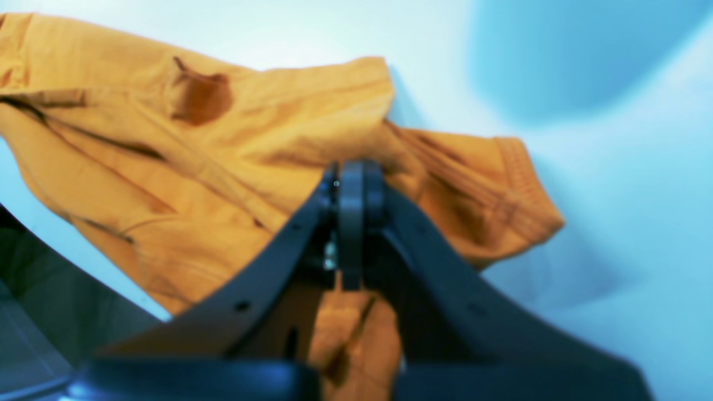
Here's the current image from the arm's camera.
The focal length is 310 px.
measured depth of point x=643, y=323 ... 4.7 inches
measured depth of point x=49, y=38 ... 8.6 inches
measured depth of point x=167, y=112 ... 7.2 inches
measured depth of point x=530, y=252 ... 5.3 inches
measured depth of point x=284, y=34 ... 7.4 inches
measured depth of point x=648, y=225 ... 4.8 inches
